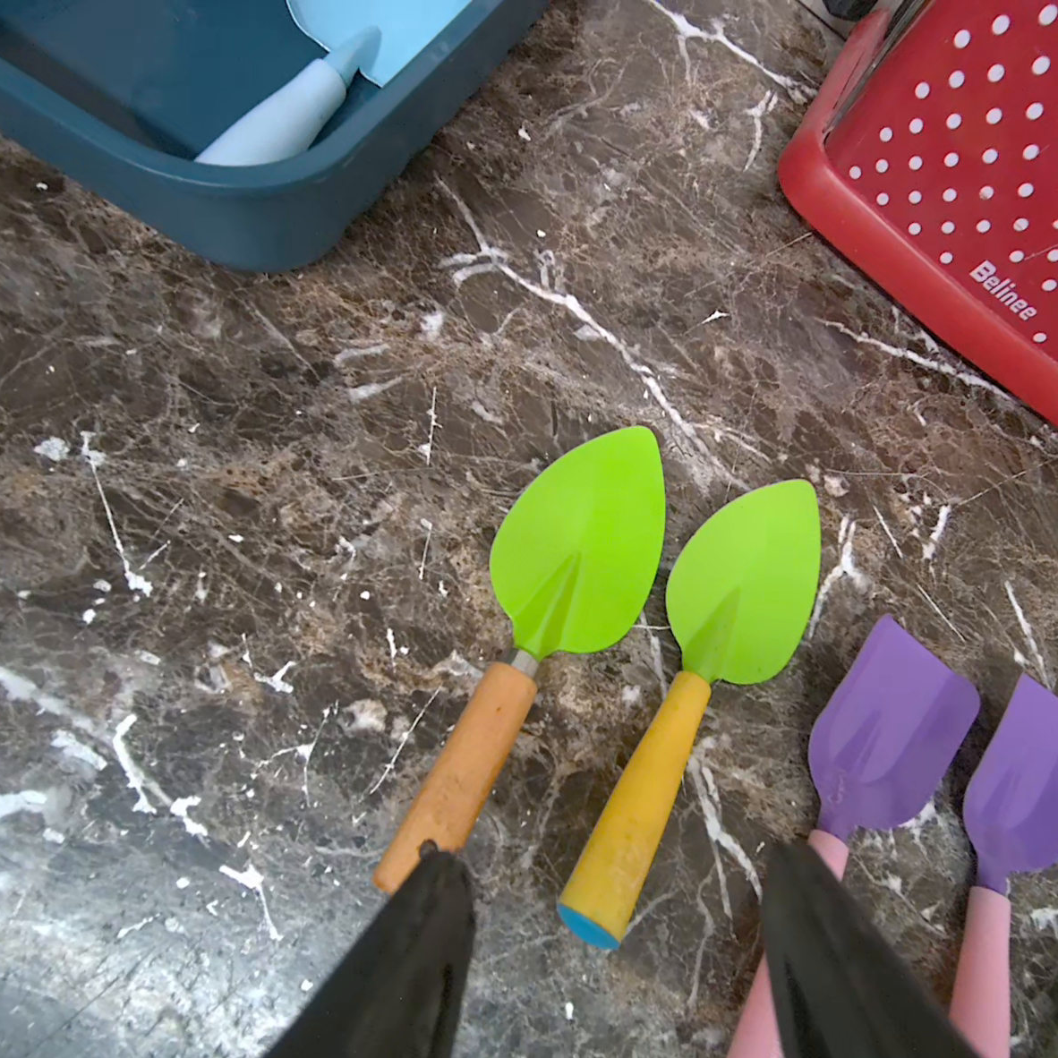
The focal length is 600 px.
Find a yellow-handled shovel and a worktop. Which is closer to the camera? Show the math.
Yellow-handled shovel: pixel (678, 716), depth ≈ 25.6 cm
Worktop: pixel (182, 557), depth ≈ 22.6 cm
Compare the depths: 22.6 < 25.6
Answer: worktop
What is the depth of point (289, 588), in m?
0.235
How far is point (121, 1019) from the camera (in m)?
0.191
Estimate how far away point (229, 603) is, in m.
0.227
